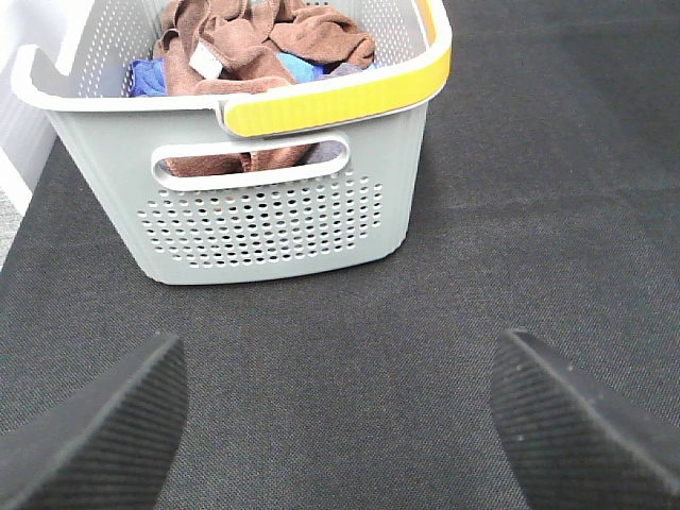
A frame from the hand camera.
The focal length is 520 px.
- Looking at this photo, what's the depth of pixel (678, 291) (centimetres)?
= 42.2
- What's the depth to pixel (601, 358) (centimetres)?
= 38.7
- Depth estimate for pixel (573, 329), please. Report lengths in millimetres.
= 403
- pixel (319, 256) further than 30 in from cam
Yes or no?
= no
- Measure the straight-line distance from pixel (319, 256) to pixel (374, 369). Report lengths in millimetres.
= 97
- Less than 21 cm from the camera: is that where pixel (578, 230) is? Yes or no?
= no
